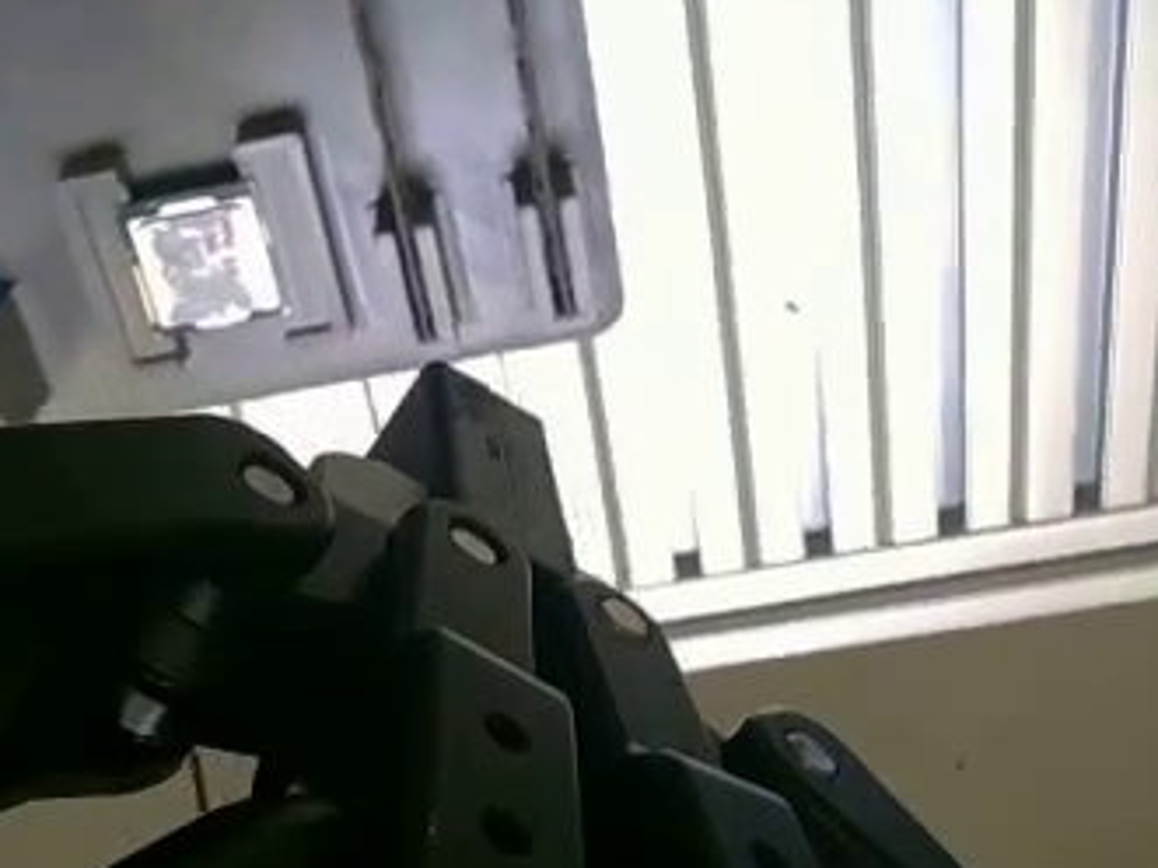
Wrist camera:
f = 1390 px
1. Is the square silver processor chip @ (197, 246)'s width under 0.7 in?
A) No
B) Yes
A
